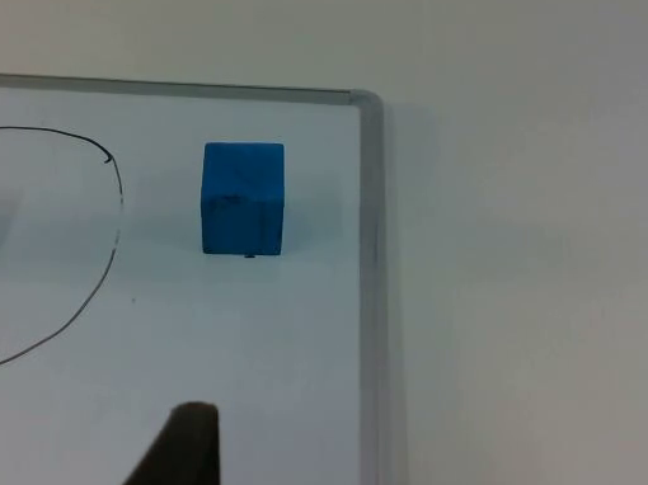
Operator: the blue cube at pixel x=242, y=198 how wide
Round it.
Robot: 0.05 m
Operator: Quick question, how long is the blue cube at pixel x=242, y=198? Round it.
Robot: 0.07 m
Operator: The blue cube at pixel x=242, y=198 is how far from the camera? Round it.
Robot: 0.45 m
